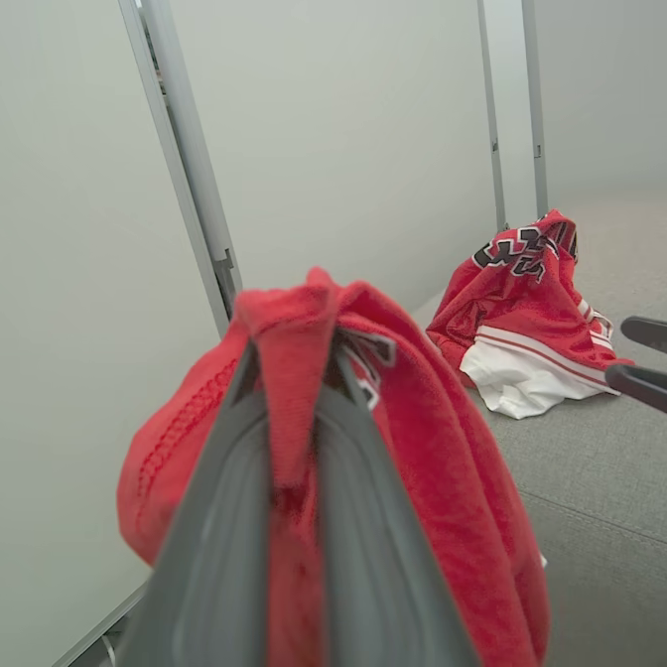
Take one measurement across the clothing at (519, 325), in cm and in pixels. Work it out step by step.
Actual span: about 16.7 cm
Opposite edges: (487, 245), (551, 405)
Span in the image = sqrt((551 - 487)^2 + (405 - 245)^2) = 172 px
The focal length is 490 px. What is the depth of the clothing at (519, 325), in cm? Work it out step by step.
Depth = focal length * actual span / span in the image = 490 * 16.7 / 172 = 47.6 cm
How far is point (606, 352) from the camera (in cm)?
46.7
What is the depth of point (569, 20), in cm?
113.5
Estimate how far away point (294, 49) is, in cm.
86.4
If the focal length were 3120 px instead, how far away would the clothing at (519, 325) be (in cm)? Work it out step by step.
Depth = focal length * actual span / span in the image = 3120 * 16.7 / 172 = 302.9 cm
